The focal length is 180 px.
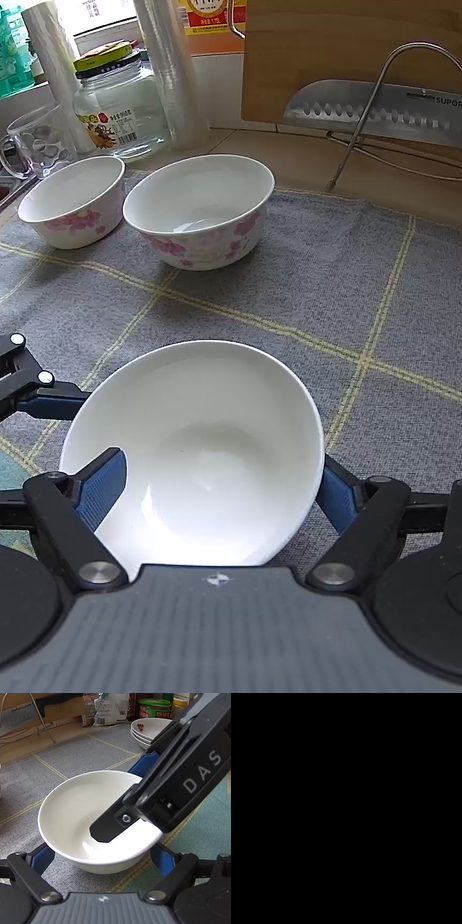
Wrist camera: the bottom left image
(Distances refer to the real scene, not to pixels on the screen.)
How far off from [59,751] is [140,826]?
0.265 meters

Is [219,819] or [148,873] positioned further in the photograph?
[219,819]

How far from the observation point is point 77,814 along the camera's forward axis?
188 mm

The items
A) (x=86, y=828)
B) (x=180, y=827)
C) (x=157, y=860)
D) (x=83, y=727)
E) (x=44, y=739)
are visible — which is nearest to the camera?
(x=157, y=860)

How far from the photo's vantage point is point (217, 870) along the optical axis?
7.8 centimetres

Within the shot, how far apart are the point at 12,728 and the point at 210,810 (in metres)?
0.401

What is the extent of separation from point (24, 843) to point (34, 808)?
0.060 metres

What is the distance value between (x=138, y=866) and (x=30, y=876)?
0.123 m

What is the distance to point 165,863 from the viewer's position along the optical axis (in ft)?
0.392

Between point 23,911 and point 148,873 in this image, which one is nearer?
point 23,911

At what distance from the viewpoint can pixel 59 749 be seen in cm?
36.5

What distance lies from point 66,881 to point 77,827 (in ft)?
0.187

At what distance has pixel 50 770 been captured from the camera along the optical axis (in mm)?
301

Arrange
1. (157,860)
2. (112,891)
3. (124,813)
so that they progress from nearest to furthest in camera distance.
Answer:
(124,813) → (157,860) → (112,891)

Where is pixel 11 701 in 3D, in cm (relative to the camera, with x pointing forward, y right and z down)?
(28.4, -21.6, -22.4)

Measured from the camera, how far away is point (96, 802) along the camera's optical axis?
0.196 meters

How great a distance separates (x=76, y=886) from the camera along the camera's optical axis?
157 millimetres

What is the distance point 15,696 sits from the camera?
11.27 inches

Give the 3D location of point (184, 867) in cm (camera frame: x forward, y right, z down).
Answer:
(8.8, 3.7, 3.1)

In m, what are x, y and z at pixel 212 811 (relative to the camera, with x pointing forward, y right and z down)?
(0.242, 0.145, 0.006)

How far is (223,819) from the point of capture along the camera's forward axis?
0.758ft

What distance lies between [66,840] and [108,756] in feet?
0.741
